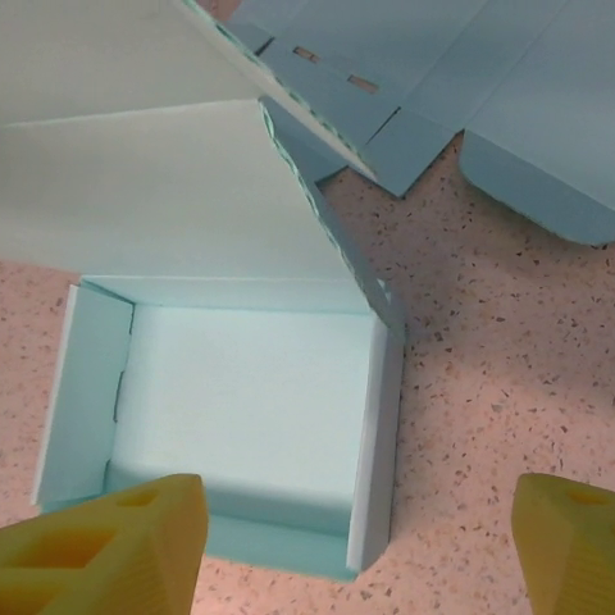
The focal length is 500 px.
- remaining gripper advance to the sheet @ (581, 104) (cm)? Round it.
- about 19 cm
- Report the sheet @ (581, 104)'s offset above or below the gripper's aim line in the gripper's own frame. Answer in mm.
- up: 56 mm
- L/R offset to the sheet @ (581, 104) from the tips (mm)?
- right: 109 mm
